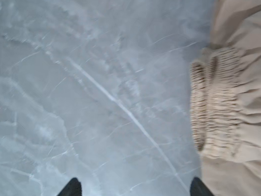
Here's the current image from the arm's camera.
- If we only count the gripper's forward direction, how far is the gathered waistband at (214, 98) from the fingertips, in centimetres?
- 14.0 centimetres.
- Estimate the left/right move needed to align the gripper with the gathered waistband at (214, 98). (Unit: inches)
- Right: 4.5 inches.
